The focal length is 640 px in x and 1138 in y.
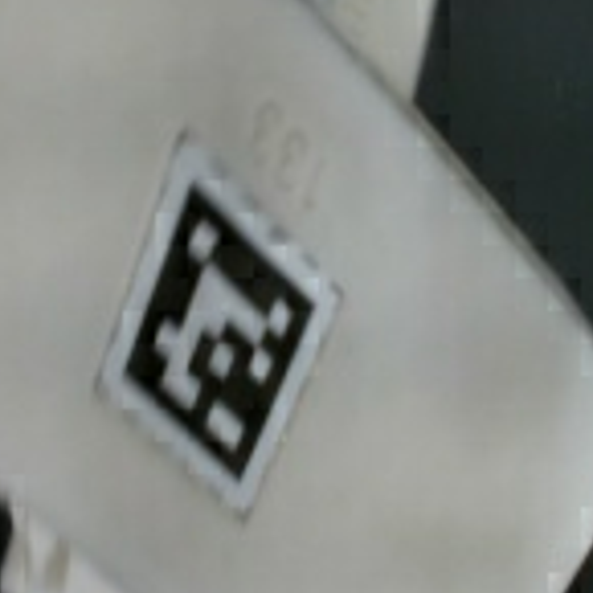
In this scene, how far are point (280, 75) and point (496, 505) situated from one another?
53 mm

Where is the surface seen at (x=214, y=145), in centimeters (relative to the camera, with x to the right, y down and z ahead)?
(-1.1, -1.2, 8.7)

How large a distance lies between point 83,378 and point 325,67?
0.04m

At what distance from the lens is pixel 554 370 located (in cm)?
10.1

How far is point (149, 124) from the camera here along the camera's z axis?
0.282ft

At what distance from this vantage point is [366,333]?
0.315ft

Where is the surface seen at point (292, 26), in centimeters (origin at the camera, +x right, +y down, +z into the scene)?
(-0.1, -2.0, 8.5)

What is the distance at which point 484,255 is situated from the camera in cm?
9.5

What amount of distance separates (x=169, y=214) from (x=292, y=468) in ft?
0.10

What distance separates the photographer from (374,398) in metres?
0.10

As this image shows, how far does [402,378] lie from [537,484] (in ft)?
0.08

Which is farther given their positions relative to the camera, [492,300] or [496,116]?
[496,116]

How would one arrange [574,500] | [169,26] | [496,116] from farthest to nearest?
[496,116], [574,500], [169,26]

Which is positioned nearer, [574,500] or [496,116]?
[574,500]

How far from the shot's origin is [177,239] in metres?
0.09

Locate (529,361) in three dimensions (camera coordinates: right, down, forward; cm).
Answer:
(3.5, 0.6, 10.0)

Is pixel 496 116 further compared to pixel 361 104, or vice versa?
pixel 496 116

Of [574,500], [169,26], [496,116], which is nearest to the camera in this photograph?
[169,26]

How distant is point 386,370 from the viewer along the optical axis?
9.8cm

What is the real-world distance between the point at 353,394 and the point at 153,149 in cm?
3.6

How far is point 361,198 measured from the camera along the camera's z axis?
91 mm

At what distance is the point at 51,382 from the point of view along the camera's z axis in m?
0.09
